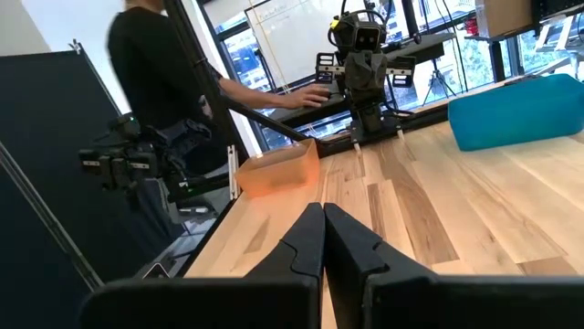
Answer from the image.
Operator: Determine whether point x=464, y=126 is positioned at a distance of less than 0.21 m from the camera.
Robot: no
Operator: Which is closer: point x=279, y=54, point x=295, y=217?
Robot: point x=295, y=217
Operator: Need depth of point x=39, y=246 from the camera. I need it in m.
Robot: about 1.76 m
